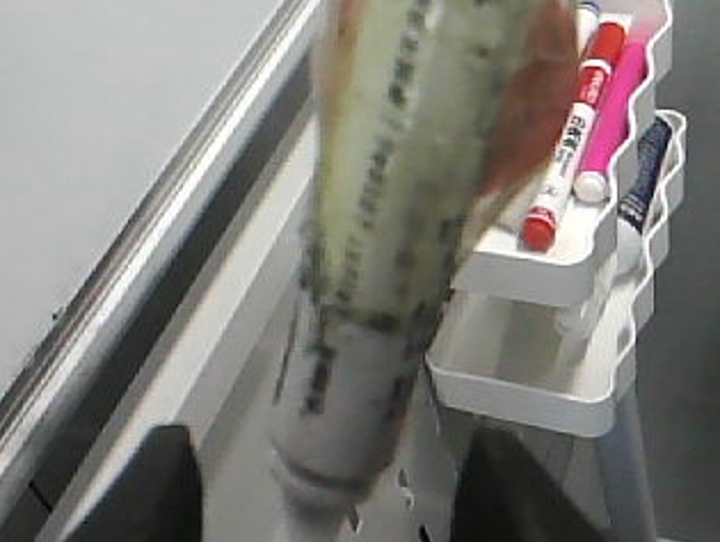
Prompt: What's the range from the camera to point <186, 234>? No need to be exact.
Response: 308mm

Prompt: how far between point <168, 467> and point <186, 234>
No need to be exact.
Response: 212mm

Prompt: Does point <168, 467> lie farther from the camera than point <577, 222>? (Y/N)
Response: N

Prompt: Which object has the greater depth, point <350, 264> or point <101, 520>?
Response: point <350, 264>

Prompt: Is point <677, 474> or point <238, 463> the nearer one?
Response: point <238, 463>

